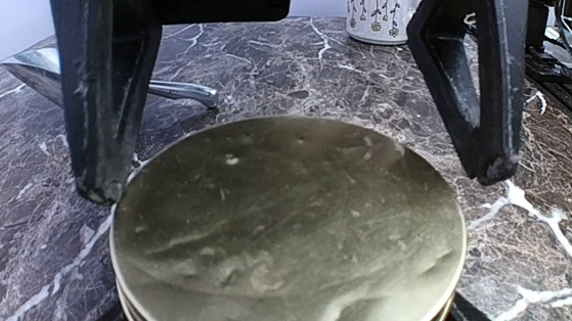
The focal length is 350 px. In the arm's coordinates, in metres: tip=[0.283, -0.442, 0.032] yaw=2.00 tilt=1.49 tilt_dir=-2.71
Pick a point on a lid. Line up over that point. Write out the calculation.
Lid: pixel (279, 238)
Where the gripper would land: (289, 303)
Gap right in the picture ≈ -0.001 m
Gap up in the picture ≈ -0.007 m (measured parallel to the ground, though from here the point appears above the landing spot)
Picture right, in the arm's axes = (cos(yaw), sin(yaw)) = (cos(2.00), sin(2.00)) = (-0.416, 0.909)
Picture up, in the arm's axes = (-sin(yaw), cos(yaw)) = (-0.909, -0.416)
Move = gap right × picture right + gap up × picture up = -0.001 × (-0.416, 0.909) + (-0.007) × (-0.909, -0.416) = (0.007, 0.002) m
Goal = tip + move = (0.283, -0.442) + (0.007, 0.002) = (0.290, -0.440) m
Distance to move = √(0.007² + 0.002²) = 0.007 m
Lined up to begin with (within 0.02 m)? 0.007 < 0.02, so yes
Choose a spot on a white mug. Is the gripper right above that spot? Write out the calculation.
White mug: pixel (377, 17)
Where the gripper would land: (289, 303)
Gap right in the picture ≈ 0.107 m
Gap up in the picture ≈ 0.330 m
Picture right, in the arm's axes = (cos(yaw), sin(yaw)) = (cos(2.00), sin(2.00)) = (-0.416, 0.909)
Picture up, in the arm's axes = (-sin(yaw), cos(yaw)) = (-0.909, -0.416)
Move = gap right × picture right + gap up × picture up = 0.107 × (-0.416, 0.909) + 0.330 × (-0.909, -0.416) = (-0.344, -0.040) m
Goal = tip + move = (0.283, -0.442) + (-0.344, -0.040) = (-0.061, -0.482) m
Distance to move = √((-0.344)² + (-0.040)²) = 0.346 m
Lined up (within 0.02 m)? 0.346 ≥ 0.02, so no
